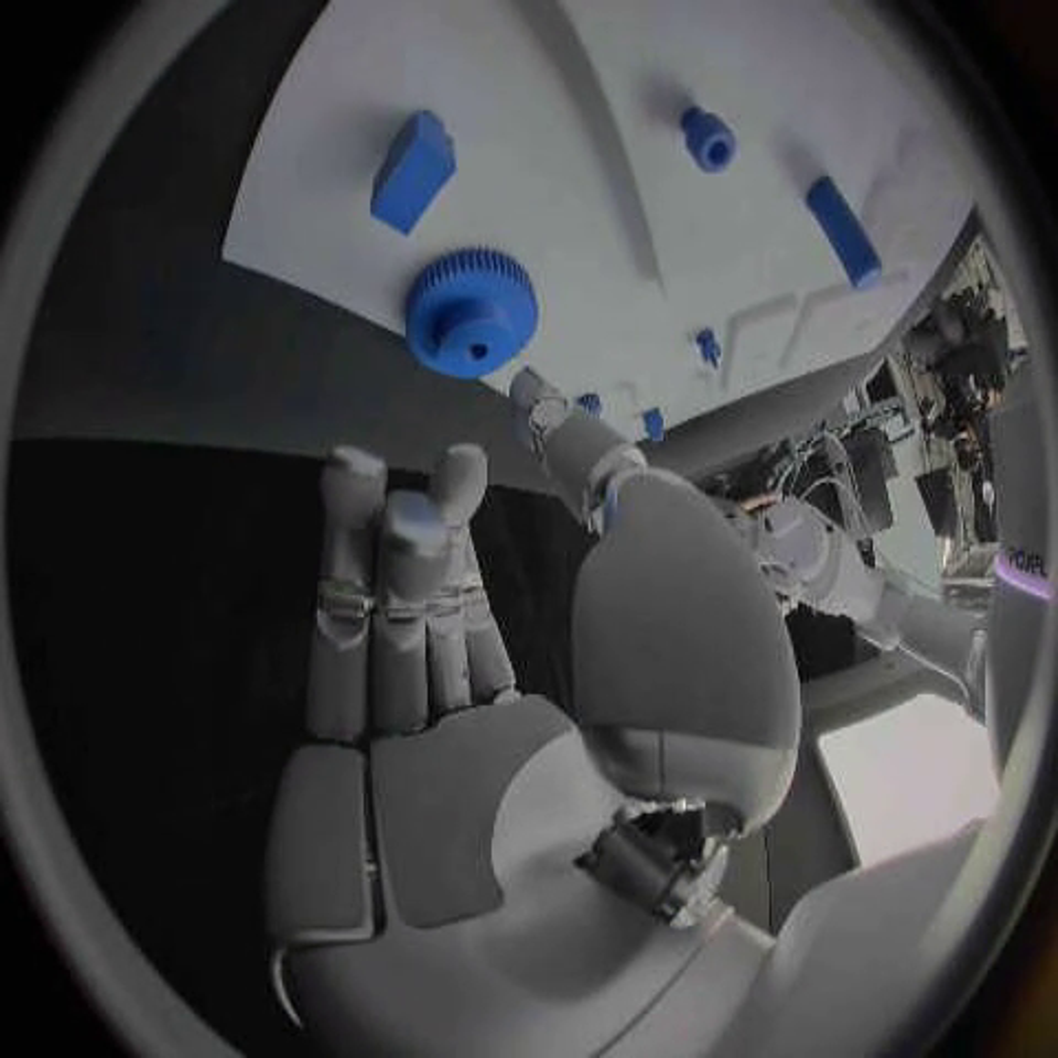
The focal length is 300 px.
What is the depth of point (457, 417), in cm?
23.4
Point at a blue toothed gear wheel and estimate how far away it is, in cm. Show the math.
Position in the image: (468, 314)
Opposite edges: (472, 250), (472, 378)
Apparent size = 378 - 250 = 128 px
Physical size ≈ 5.0 cm
Distance from the camera = focal length * physical size / apparent size = 300 * 5.0 / 128 = 11.7 cm
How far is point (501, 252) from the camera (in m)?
0.103
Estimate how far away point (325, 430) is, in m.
0.197
